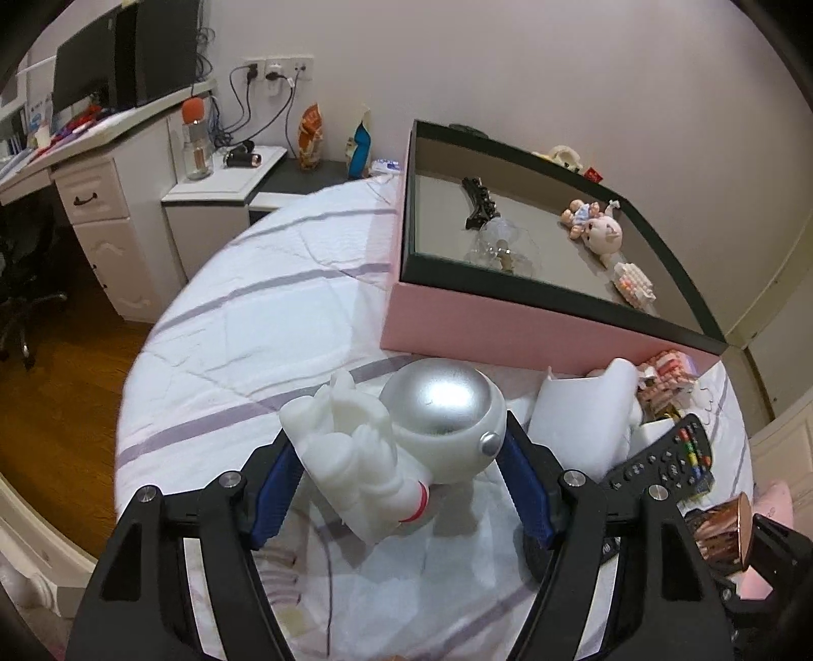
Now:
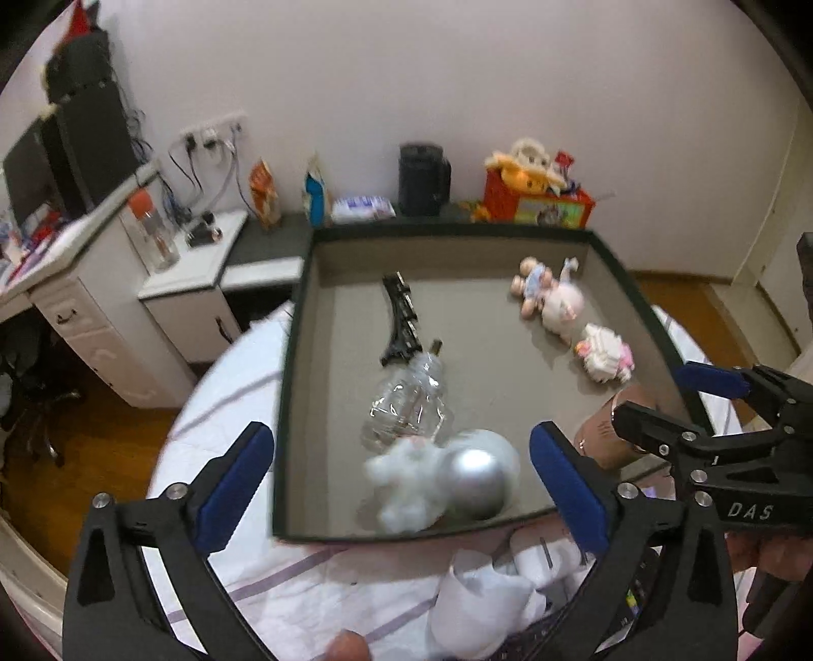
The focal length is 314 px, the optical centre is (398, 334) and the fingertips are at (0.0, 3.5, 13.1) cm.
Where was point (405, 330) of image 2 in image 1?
[487, 207]
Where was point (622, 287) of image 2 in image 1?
[650, 245]
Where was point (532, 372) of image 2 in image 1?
[581, 272]
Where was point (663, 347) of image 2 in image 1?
[685, 292]
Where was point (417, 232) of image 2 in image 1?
[498, 153]
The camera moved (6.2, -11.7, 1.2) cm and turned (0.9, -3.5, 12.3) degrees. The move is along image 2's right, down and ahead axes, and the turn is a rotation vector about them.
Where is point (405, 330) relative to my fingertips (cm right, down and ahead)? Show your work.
In image 1: (487, 207)
Lens distortion: too large to triangulate
Estimated depth ≈ 23.3 cm
Right of the camera = (x - centre x) · depth / focal length = (405 - 398) · 23.3 / 314 = 0.5 cm
Down from the camera = (y - centre y) · depth / focal length = (330 - 334) · 23.3 / 314 = -0.3 cm
From the fingertips = (right, down, depth) - fingertips = (0.5, -0.3, 23.3) - (0.0, 3.5, 13.1) = (0.5, -3.8, 10.2) cm
Would the fingertips close on that exact spot? no
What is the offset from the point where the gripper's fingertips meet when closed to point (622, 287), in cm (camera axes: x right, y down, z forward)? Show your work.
In image 1: (650, 245)
Lens distortion: too large to triangulate
Estimated depth ≈ 23.4 cm
Right of the camera ≈ 20.7 cm
Down from the camera ≈ -4.3 cm
From the fingertips = (right, down, depth) - fingertips = (20.7, -4.3, 23.4) - (0.0, 3.5, 13.1) = (20.7, -7.8, 10.3) cm
Would the fingertips close on that exact spot? no
